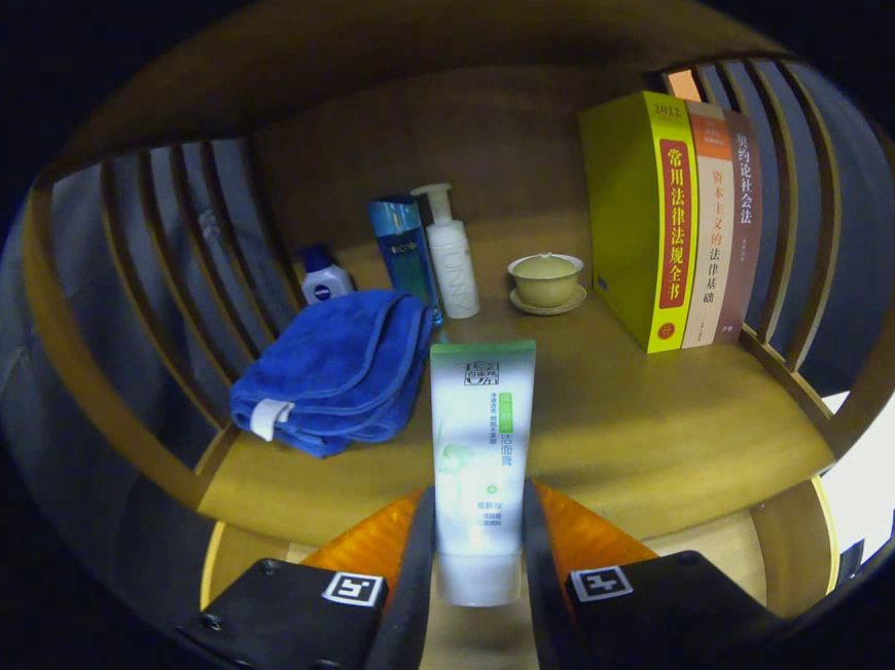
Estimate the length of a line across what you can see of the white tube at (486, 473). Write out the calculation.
Real size ≈ 3.4 cm
Opposite edges: (435, 473), (524, 473)
Size in pixels = 524 - 435 = 89 px
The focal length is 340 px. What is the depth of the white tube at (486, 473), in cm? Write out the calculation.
Depth = focal length × real size / size in pixels = 340 × 3.4 / 89 = 13.0 cm
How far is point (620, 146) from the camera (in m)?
0.226
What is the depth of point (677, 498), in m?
0.168
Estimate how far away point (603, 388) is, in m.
0.269
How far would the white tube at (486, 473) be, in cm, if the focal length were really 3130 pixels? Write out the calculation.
Depth = focal length × real size / size in pixels = 3130 × 3.4 / 89 = 119.6 cm
